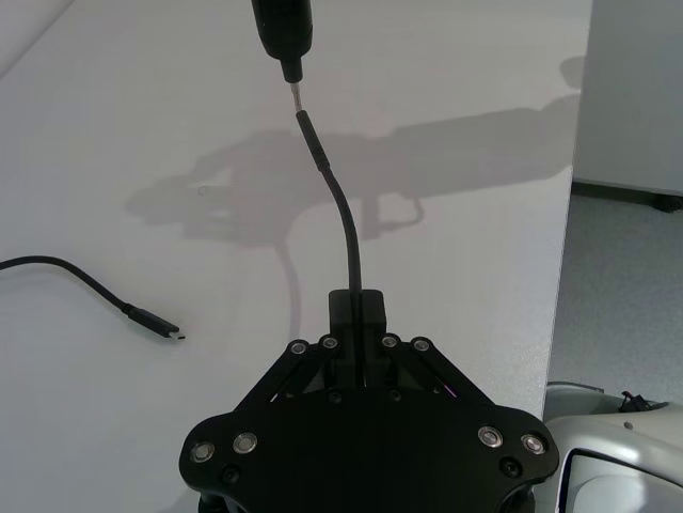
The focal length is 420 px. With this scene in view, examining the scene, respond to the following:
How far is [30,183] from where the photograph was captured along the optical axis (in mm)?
319

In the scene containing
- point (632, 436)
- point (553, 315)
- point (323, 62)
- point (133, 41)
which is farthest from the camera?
point (632, 436)

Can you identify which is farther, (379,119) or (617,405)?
(617,405)

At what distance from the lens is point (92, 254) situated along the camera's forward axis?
27.9 centimetres

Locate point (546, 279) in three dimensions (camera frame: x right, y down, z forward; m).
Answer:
(0.118, 0.012, 0.238)

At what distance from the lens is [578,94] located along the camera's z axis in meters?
0.304

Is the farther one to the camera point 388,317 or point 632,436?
point 632,436

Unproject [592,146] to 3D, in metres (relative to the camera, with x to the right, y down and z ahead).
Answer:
(0.663, -0.291, 1.093)

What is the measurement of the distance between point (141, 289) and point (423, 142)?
0.698 feet

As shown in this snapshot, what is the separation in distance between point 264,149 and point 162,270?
0.115m

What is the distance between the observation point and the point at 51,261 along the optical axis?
275 millimetres

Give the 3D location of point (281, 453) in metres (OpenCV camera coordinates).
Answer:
(-0.014, 0.048, 0.102)

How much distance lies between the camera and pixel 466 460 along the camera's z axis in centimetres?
9.9

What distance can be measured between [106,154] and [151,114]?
50 millimetres

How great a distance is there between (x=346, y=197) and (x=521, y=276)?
119 mm

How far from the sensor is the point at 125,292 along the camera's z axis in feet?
0.860

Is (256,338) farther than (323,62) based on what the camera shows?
No

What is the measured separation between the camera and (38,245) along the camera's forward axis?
28.7 centimetres

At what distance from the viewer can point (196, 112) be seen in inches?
13.49

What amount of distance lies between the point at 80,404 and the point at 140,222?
12.1 centimetres

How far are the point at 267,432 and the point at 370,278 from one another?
14.9 cm

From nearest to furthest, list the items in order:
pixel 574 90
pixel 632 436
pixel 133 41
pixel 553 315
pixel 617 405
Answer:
1. pixel 553 315
2. pixel 574 90
3. pixel 133 41
4. pixel 632 436
5. pixel 617 405

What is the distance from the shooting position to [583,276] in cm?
114.3
